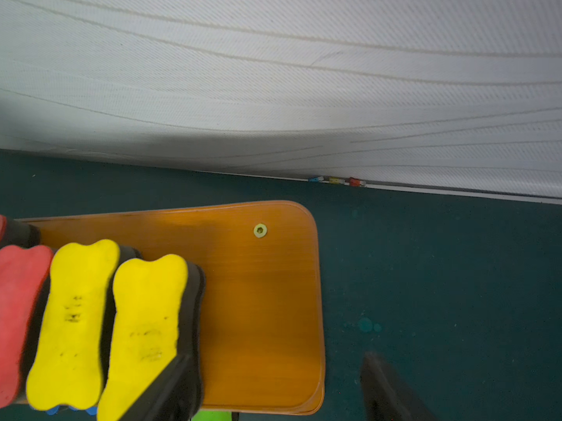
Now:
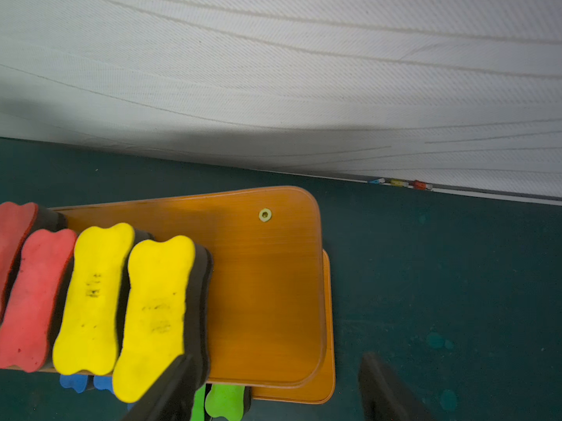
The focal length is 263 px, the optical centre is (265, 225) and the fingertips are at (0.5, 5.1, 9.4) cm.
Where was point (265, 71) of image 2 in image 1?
[191, 74]
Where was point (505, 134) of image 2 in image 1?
[415, 133]
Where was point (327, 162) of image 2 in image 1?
[268, 163]
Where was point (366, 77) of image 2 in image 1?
[285, 81]
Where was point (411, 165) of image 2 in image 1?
[344, 163]
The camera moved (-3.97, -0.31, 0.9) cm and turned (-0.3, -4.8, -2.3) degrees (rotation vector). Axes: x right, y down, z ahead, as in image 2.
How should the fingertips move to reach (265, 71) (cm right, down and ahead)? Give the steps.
In image 1: (191, 74)
Lens distortion: small
With the camera's turn undone = (191, 74) rotated by (0.3, 4.8, 2.3) degrees = (220, 73)
Disparity in x = 220 − 265 = -45 px
Pixels from centre = 220 − 265 = -45 px
Depth = (focal length × move right − pixels from centre × move ahead) ÷ disparity = (263 × (-3.97) − (-45) × 0.9) ÷ (-45) = (-1044.11 − (-40.5)) ÷ (-45) = -1003.61 ÷ (-45) = 22.3 cm
Right of the camera ≈ -0.1 cm
Down from the camera ≈ -12.3 cm
Offset = (right, down, depth) − fingertips = (-0.1, -12.3, 22.3) − (0.5, 5.1, 9.4) = (-0.6, -17.4, 12.9) cm
Would the fingertips close on that exact spot? no
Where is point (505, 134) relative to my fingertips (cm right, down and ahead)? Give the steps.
In image 1: (415, 133)
Lens distortion: small
With the camera's turn undone = (415, 133) rotated by (0.3, 4.8, 2.3) degrees = (450, 133)
Disparity in x = 450 − 505 = -55 px
Pixels from centre = 450 − 265 = 185 px
Depth = (focal length × move right − pixels from centre × move ahead) ÷ disparity = (263 × (-3.97) − 185 × 0.9) ÷ (-55) = (-1044.11 − 166.5) ÷ (-55) = -1210.61 ÷ (-55) = 22.0 cm
Right of the camera ≈ 20.1 cm
Down from the camera ≈ -7.1 cm
Offset = (right, down, depth) − fingertips = (20.1, -7.1, 22.0) − (0.5, 5.1, 9.4) = (19.6, -12.2, 12.6) cm
Would the fingertips close on that exact spot? no
